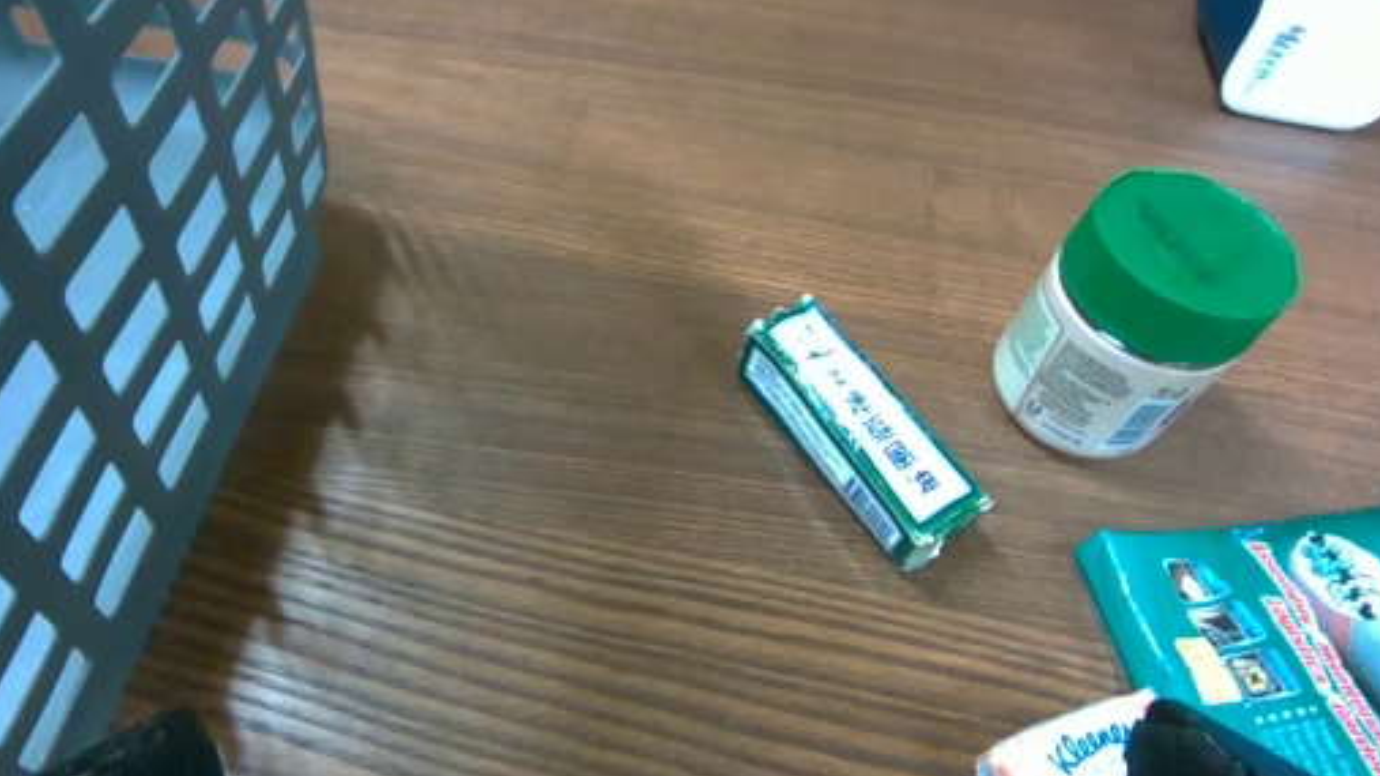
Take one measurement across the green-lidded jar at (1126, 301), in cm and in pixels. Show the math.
Actual size ≈ 6.6 cm
Opposite edges: (1064, 239), (1210, 386)
Size in pixels = √((1210 − 1064)² + (386 − 239)²) = 207 px
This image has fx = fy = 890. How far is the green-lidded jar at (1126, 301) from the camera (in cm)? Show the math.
Depth = focal length × actual size / size in pixels = 890 × 6.6 / 207 = 28.4 cm
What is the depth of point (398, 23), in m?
0.428
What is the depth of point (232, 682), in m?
0.252
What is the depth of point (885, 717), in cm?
26.7
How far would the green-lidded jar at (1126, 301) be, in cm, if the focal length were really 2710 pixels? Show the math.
Depth = focal length × actual size / size in pixels = 2710 × 6.6 / 207 = 86.4 cm
